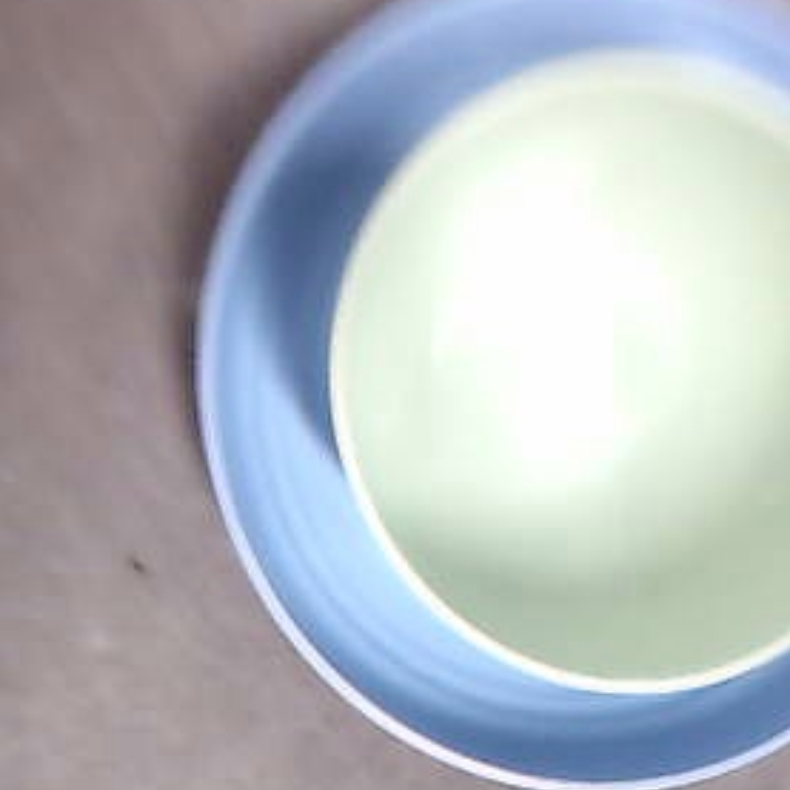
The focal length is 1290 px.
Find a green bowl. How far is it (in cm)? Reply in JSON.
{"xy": [634, 375], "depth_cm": 34.2}
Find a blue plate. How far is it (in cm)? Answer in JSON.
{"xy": [500, 18], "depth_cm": 33.0}
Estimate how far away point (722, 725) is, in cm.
33.6
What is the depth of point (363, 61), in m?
0.32
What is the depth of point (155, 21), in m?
0.33
